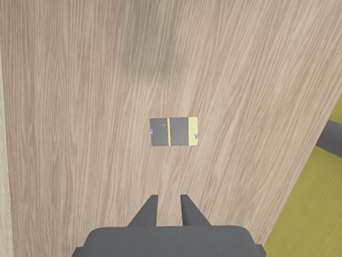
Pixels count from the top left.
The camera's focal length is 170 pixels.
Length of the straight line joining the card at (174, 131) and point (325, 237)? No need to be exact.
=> Roughly 0.58 m
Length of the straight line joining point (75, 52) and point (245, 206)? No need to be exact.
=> Roughly 0.43 m
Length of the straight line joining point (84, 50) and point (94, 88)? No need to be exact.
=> Roughly 0.06 m
